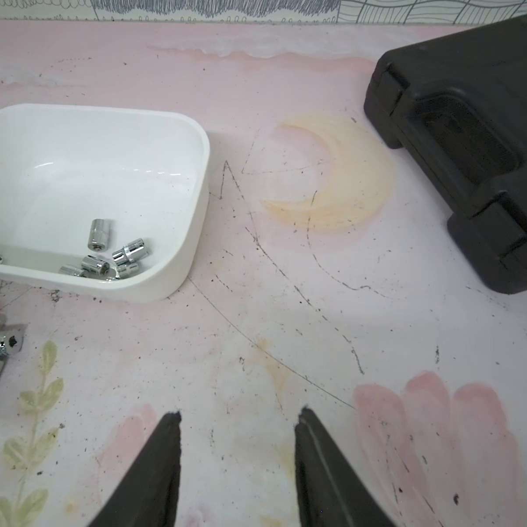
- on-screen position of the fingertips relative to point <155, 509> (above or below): above
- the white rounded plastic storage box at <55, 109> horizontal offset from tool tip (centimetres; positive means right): -17.9
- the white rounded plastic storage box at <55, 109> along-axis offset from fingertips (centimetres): 25.8
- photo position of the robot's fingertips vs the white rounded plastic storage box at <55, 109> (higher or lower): lower
